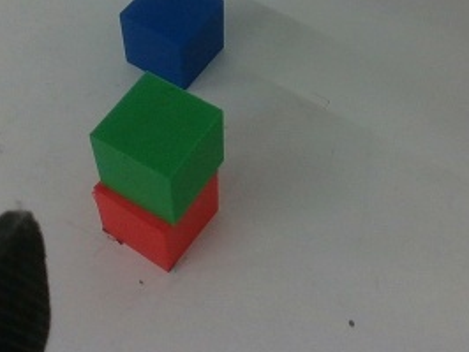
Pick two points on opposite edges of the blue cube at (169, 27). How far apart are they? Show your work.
Actual size ≈ 7.2 cm
Edge pixels: (128, 7), (218, 52)
Apparent size = √((218 − 128)² + (52 − 7)²) = 101 px
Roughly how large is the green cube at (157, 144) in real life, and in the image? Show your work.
Actual size ≈ 6.6 cm
Edge pixels: (125, 197), (189, 94)
Apparent size = √((189 − 125)² + (197 − 94)²) = 121 px
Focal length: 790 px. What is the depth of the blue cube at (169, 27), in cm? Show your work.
Depth = focal length × actual size / apparent size = 790 × 7.2 / 101 = 56.3 cm
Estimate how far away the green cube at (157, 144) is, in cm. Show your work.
Depth = focal length × actual size / apparent size = 790 × 6.6 / 121 = 43.1 cm
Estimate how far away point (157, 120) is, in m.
0.410
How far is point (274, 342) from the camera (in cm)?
44.1
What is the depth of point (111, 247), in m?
0.472
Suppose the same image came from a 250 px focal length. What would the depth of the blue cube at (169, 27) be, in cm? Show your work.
Depth = focal length × actual size / apparent size = 250 × 7.2 / 101 = 17.8 cm
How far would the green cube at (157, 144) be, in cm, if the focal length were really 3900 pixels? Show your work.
Depth = focal length × actual size / apparent size = 3900 × 6.6 / 121 = 212.7 cm
